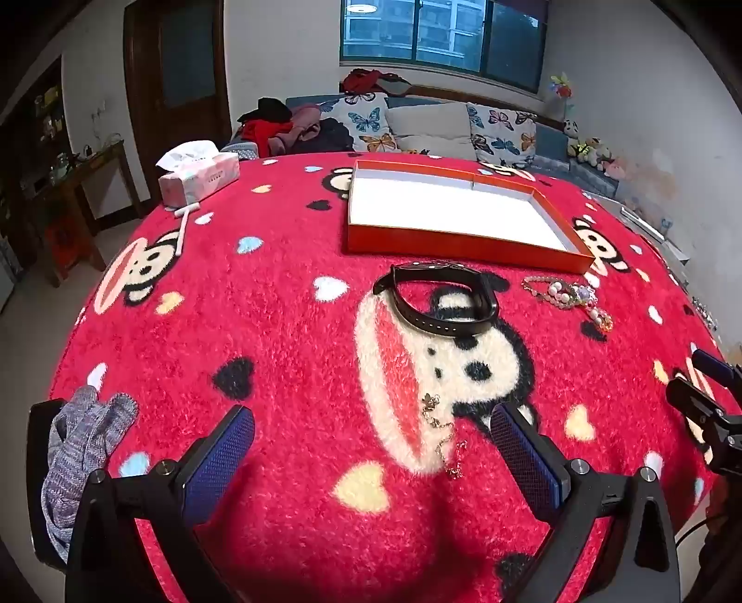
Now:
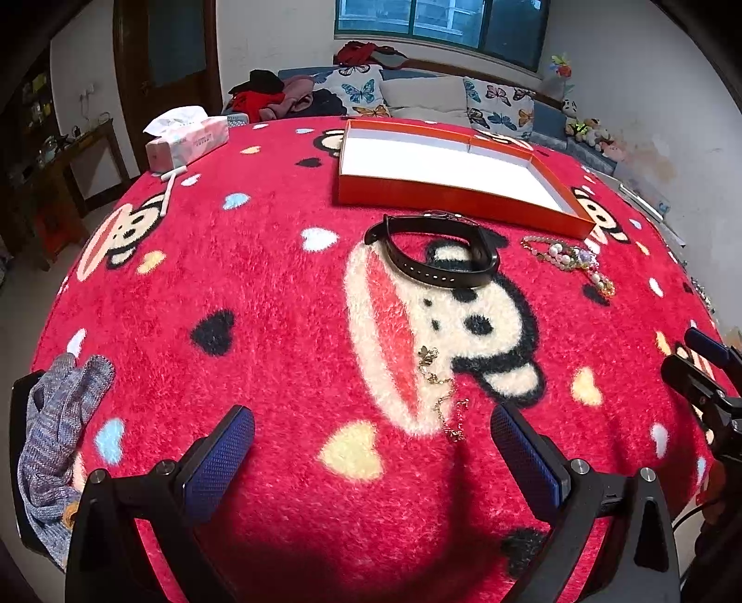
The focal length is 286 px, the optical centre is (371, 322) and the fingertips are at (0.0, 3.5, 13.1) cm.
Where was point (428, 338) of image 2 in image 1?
[431, 386]
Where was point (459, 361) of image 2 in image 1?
[460, 406]
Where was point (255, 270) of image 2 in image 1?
[271, 319]
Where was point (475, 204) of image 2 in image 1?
[478, 250]
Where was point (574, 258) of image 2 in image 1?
[573, 295]
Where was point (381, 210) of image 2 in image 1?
[388, 258]
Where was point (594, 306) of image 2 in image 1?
[591, 343]
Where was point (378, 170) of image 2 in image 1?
[385, 219]
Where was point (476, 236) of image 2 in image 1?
[478, 284]
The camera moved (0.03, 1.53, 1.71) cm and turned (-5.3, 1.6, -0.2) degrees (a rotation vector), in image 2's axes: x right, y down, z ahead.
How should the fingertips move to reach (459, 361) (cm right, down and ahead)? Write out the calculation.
Match in image 1: (460, 406)
Lens distortion: too large to triangulate
Depth ~ 16.1 cm
Right of the camera ~ 5.2 cm
Down from the camera ~ 2.3 cm
From the fingertips = (right, down, depth) - fingertips = (5.2, 2.3, 16.1) - (0.0, 3.5, 13.1) = (5.2, -1.2, 3.0) cm
Would the fingertips close on that exact spot? no
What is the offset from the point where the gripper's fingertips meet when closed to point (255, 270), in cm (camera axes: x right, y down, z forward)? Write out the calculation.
Match in image 1: (271, 319)
Lens distortion: too large to triangulate
Depth ~ 19.3 cm
Right of the camera ~ -8.4 cm
Down from the camera ~ -3.8 cm
From the fingertips = (right, down, depth) - fingertips = (-8.4, -3.8, 19.3) - (0.0, 3.5, 13.1) = (-8.4, -7.3, 6.2) cm
Would the fingertips close on that exact spot? no
